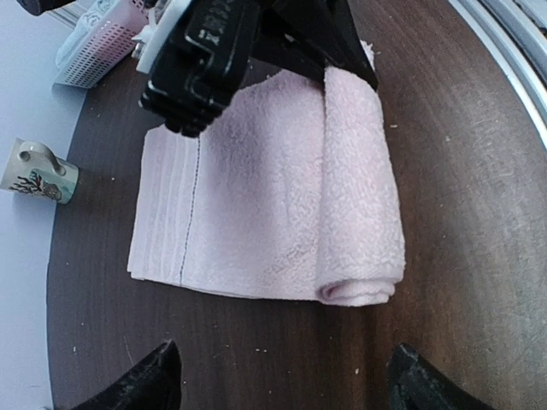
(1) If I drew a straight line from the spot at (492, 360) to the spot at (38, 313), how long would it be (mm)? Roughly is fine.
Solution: 648mm
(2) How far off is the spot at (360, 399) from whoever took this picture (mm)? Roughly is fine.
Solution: 129mm
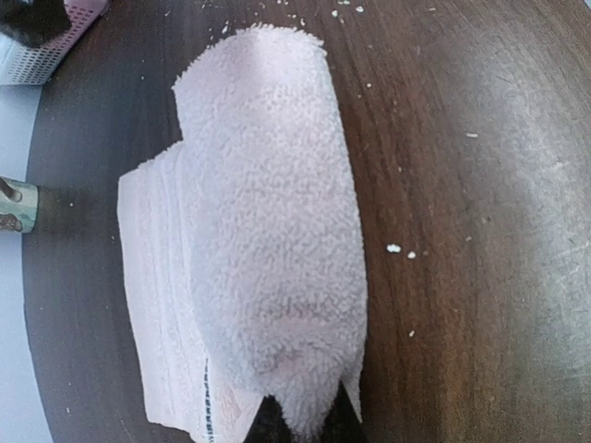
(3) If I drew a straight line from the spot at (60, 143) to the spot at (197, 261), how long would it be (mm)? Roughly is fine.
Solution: 374mm
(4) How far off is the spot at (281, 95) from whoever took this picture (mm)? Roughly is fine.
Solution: 84mm
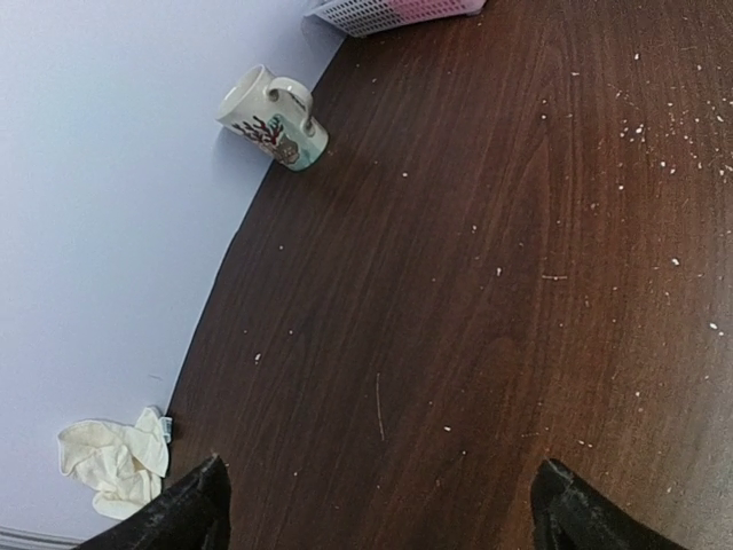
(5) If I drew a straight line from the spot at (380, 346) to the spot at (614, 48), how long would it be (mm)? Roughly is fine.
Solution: 375mm
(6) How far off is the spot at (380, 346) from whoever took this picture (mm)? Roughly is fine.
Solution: 318mm
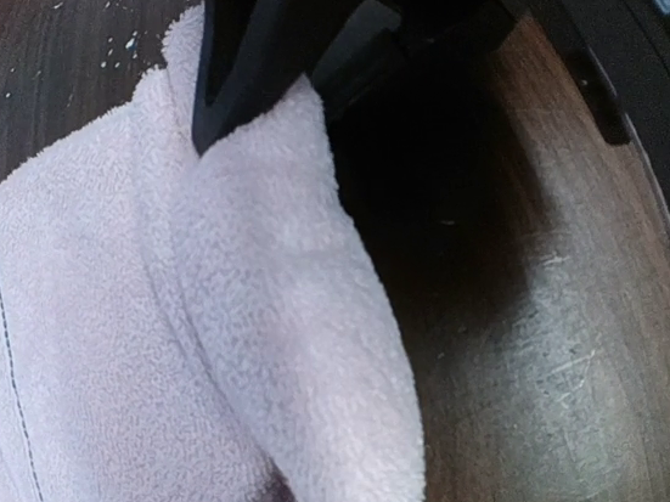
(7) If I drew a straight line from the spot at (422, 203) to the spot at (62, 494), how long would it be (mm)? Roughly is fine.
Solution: 161mm
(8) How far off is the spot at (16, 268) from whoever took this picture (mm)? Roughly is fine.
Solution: 131mm
